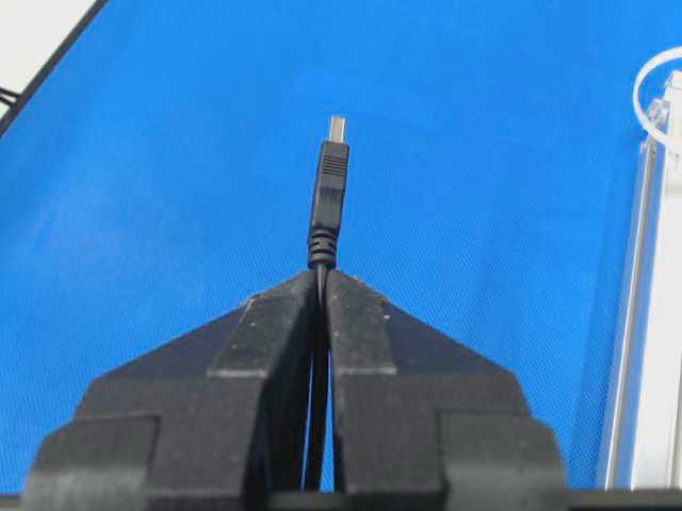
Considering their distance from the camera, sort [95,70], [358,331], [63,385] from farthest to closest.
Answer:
1. [95,70]
2. [63,385]
3. [358,331]

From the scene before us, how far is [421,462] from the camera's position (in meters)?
0.068

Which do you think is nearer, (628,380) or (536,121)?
(628,380)

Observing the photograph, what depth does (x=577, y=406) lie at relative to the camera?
0.248 metres

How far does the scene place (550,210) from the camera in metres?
0.292

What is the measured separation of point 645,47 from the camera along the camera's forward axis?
1.139ft

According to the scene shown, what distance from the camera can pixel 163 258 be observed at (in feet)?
0.885

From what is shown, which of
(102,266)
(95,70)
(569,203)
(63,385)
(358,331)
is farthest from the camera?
(95,70)

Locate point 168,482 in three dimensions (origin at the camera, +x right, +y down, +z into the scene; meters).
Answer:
(-0.015, 0.020, 0.064)

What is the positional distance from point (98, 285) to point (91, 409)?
199 millimetres

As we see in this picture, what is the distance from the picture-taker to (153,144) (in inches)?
11.74

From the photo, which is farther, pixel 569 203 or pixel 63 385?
pixel 569 203

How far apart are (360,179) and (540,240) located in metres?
0.079

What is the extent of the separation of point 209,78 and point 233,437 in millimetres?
275

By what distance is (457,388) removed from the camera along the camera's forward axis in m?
0.079

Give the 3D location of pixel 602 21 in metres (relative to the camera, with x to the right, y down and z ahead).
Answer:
(0.136, -0.125, 0.355)

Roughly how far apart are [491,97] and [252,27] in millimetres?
121

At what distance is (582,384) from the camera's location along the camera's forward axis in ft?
0.827

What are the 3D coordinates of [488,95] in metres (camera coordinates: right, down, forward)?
(0.071, -0.080, 0.324)

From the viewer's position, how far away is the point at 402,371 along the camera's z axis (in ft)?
0.276

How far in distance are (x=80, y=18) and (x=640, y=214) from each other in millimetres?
273

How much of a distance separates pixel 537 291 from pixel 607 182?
6.8 cm

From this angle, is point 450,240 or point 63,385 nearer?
point 63,385
